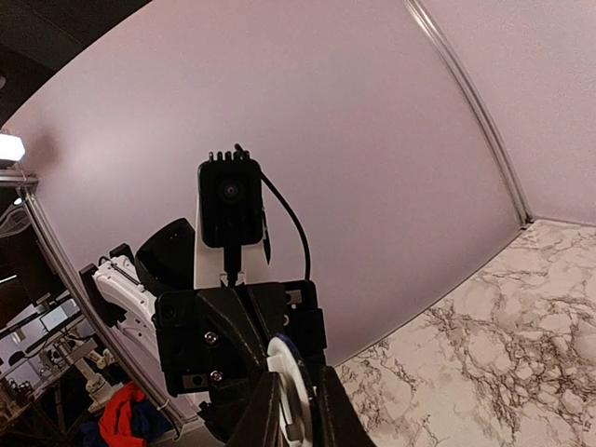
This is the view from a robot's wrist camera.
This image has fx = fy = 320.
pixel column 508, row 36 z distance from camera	18 in
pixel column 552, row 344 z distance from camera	13 in
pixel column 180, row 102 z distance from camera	24 in
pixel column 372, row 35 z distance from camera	25 in
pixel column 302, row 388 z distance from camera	3 in
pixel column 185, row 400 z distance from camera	26 in
